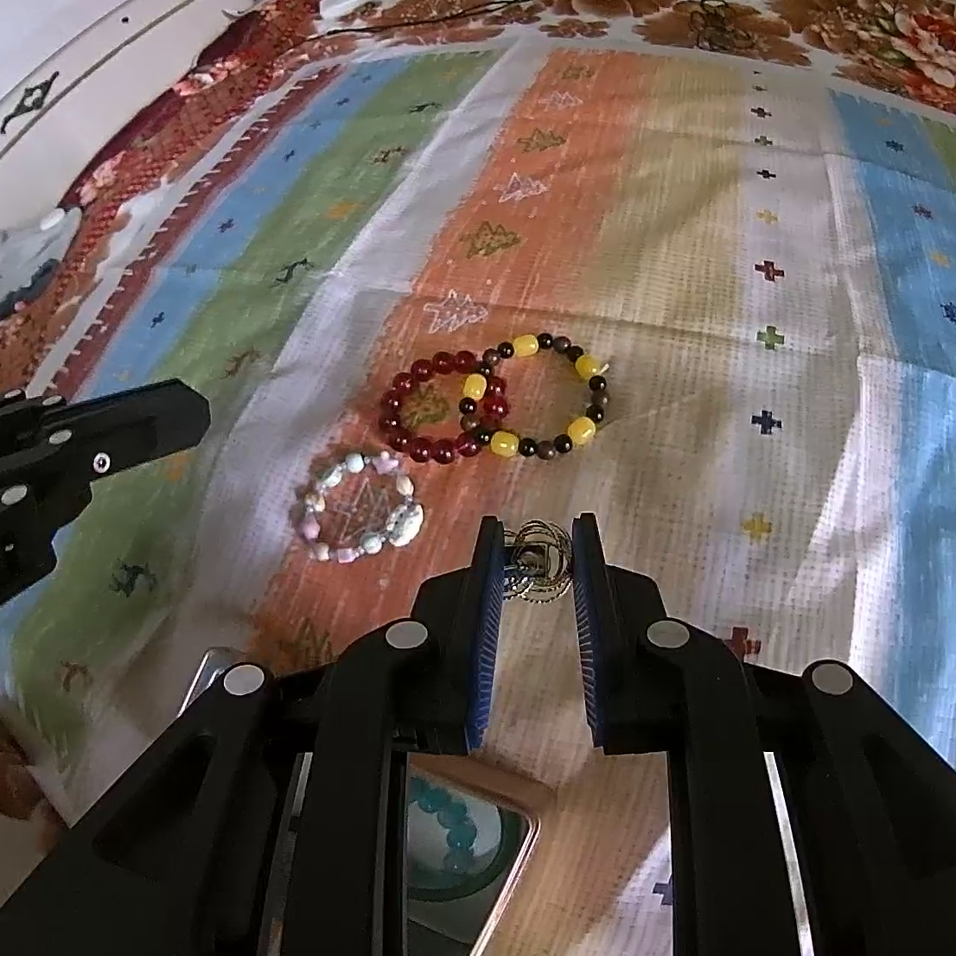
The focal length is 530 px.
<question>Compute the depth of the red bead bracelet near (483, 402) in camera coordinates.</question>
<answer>About 11.1 inches from the camera.</answer>
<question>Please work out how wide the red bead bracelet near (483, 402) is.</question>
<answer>About 2.6 inches across.</answer>
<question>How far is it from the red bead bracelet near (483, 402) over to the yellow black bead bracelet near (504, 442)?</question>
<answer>About 1.2 inches.</answer>
